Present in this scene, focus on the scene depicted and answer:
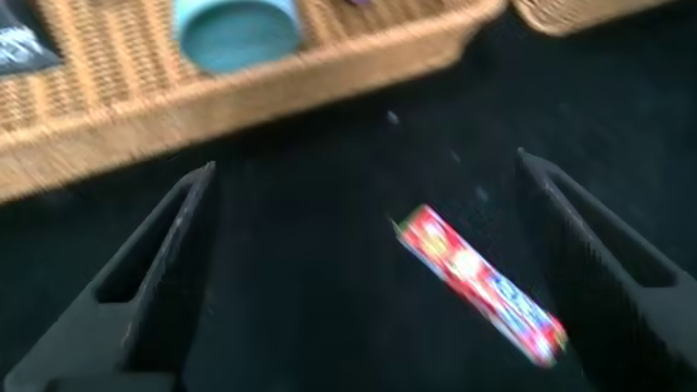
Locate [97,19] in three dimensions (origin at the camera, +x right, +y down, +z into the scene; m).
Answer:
(-0.178, -0.125, 0.275)

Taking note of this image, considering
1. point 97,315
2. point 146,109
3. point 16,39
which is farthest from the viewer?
point 16,39

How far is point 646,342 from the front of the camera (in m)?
0.07

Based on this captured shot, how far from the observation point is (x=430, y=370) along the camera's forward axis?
0.27m

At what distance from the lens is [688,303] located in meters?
0.08

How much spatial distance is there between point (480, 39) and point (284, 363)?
0.986 feet

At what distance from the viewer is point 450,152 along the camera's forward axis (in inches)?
12.51

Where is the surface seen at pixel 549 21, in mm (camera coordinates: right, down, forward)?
(178, -154, 360)

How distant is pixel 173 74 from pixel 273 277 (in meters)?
0.16

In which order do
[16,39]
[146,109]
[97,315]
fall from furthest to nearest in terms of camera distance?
1. [16,39]
2. [146,109]
3. [97,315]

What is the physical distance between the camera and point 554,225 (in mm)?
102

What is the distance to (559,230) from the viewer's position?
10.0cm

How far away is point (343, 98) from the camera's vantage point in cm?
31.0

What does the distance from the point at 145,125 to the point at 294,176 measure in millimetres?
102

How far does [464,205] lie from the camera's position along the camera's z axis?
1.015 ft

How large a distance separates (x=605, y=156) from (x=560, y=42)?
0.363 feet

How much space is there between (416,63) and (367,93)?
4.4 cm

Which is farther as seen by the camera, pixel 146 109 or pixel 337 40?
pixel 337 40

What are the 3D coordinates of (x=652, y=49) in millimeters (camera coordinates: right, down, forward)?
(290, -140, 391)

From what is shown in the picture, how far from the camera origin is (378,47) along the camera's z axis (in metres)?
0.25

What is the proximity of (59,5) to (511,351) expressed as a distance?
1.309ft

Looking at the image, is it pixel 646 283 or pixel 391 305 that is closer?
pixel 646 283

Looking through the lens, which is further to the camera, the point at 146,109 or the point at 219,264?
the point at 219,264
